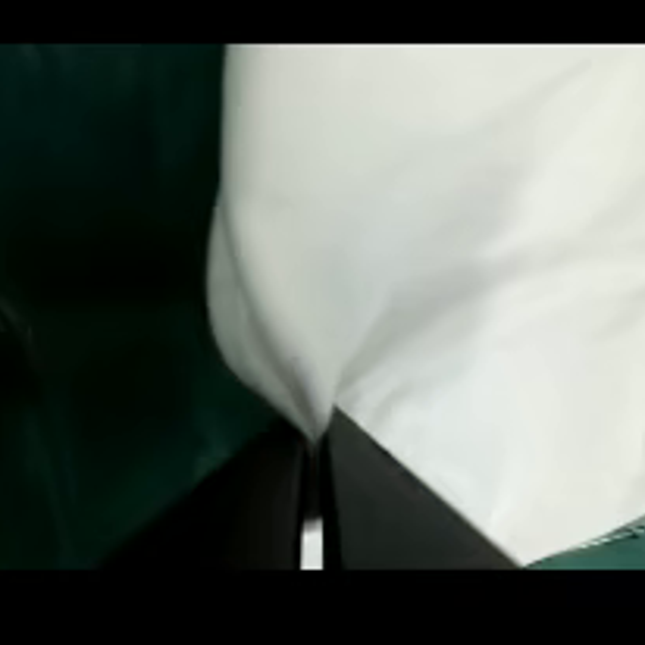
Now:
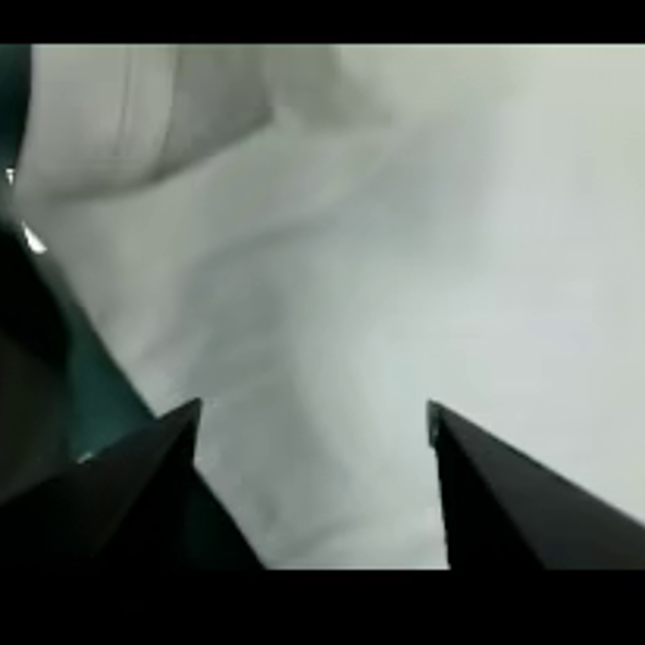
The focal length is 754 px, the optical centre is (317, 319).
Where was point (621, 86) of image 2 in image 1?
out of view
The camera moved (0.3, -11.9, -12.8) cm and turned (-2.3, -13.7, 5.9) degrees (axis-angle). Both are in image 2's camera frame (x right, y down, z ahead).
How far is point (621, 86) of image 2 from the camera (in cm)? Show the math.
Match in image 1: out of view, so can't triangulate
Estimated depth: about 26.4 cm
